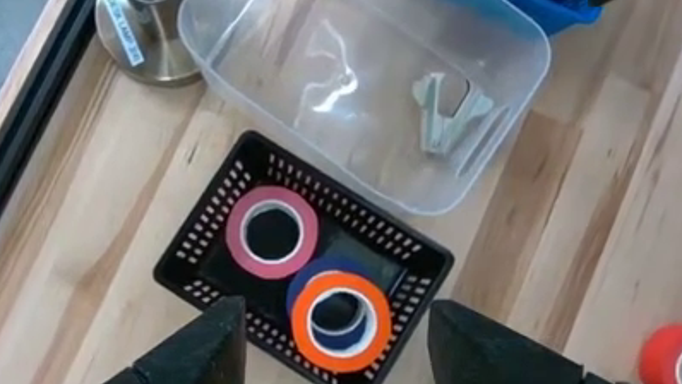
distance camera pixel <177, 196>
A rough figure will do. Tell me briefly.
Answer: Pixel <177, 196> sits 39 centimeters from the camera.
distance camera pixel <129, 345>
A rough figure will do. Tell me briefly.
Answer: Pixel <129, 345> sits 37 centimeters from the camera.
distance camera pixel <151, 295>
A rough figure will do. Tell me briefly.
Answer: Pixel <151, 295> sits 38 centimeters from the camera.
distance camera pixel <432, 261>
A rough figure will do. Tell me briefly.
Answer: Pixel <432, 261> sits 35 centimeters from the camera.
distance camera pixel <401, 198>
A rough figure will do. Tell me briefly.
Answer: Pixel <401, 198> sits 41 centimeters from the camera.
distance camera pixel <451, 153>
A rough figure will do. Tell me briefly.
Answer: Pixel <451, 153> sits 42 centimeters from the camera.
